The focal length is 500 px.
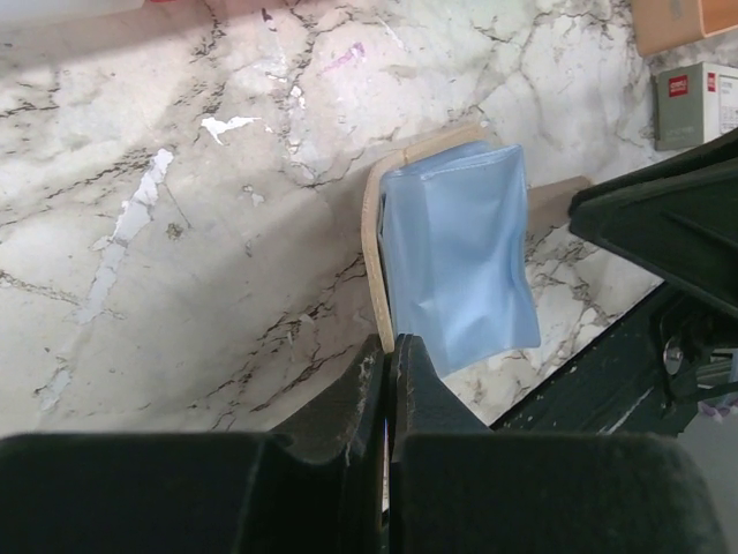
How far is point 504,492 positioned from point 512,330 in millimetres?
184

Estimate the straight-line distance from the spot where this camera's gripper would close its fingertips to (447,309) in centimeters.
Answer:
4.2

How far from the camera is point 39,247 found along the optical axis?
153 mm

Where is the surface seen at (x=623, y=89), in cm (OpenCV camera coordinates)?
(17.0, -12.6, 31.8)

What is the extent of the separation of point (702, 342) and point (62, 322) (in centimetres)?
43.2

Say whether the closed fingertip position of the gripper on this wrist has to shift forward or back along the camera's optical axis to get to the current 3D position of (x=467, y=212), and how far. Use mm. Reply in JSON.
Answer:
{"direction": "forward", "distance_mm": 38}

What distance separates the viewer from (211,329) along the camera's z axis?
0.18 m

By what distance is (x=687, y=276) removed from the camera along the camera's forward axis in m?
0.19

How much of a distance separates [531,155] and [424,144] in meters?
0.08

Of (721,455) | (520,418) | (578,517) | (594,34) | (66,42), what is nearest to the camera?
(578,517)

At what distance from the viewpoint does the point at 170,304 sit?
0.17m

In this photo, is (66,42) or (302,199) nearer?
(66,42)

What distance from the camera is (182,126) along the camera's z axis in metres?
0.17

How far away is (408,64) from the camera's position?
221 mm

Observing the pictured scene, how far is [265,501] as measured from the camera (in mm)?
33

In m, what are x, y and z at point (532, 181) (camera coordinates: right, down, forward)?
(0.091, -0.053, 0.271)

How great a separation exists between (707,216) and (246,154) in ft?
0.57

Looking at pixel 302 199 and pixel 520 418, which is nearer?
pixel 302 199

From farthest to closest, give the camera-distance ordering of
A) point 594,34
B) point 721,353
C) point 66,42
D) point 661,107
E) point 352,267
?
point 721,353, point 661,107, point 594,34, point 352,267, point 66,42

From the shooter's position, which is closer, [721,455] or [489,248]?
[489,248]

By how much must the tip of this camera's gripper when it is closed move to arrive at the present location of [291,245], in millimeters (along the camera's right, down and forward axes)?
(-37, -33, 46)

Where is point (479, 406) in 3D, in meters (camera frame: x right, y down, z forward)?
(0.058, 0.068, 0.256)

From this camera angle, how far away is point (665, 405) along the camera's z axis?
1.203 feet

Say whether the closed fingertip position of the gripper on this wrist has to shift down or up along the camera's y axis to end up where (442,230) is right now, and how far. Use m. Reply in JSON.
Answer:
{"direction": "up", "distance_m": 0.038}

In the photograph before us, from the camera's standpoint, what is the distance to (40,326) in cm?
15.4

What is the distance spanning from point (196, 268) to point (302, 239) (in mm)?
41

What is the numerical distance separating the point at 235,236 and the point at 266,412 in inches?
2.64
